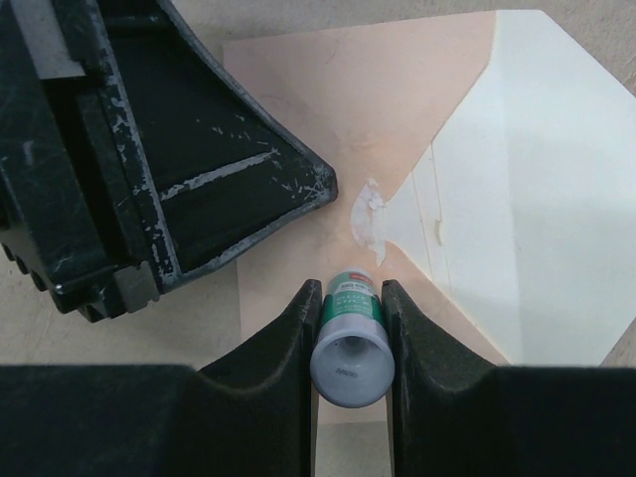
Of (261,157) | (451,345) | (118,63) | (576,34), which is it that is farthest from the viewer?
(576,34)

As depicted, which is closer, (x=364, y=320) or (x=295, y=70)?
(x=364, y=320)

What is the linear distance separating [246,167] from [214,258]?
0.107ft

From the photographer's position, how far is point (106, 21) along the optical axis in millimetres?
101

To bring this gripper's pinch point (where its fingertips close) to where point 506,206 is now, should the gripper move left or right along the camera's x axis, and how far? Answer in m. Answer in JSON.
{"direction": "right", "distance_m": 0.062}

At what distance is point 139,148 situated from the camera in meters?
0.100

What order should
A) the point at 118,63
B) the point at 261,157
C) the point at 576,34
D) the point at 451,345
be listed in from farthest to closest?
1. the point at 576,34
2. the point at 261,157
3. the point at 118,63
4. the point at 451,345

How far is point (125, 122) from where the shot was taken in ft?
0.319

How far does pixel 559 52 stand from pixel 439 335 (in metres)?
0.137

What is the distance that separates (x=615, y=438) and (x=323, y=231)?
0.488ft

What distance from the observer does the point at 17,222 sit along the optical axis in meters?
0.086

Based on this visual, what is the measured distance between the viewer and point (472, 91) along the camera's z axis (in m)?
0.167

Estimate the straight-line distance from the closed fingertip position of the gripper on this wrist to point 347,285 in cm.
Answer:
1.8

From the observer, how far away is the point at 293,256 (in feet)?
0.580

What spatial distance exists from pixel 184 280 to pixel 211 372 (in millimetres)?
41

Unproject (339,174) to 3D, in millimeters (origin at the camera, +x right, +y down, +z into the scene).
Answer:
(9, -26, 174)

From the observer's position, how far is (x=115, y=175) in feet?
0.320

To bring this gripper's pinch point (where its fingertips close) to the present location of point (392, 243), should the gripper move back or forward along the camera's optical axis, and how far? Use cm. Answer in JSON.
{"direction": "forward", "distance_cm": 2.3}

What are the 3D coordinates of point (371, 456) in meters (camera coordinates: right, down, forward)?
(0.022, 0.088, 0.172)

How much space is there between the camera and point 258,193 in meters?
0.142

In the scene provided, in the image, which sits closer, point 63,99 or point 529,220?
point 63,99

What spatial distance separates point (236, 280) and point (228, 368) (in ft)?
0.345

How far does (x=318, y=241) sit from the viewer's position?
175 millimetres

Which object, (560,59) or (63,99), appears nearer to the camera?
(63,99)

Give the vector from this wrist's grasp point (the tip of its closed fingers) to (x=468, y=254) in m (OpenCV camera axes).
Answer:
(0.048, -0.022, 0.018)

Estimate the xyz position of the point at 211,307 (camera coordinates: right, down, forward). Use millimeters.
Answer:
(-44, 29, 184)

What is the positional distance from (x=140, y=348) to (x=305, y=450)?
11.7cm
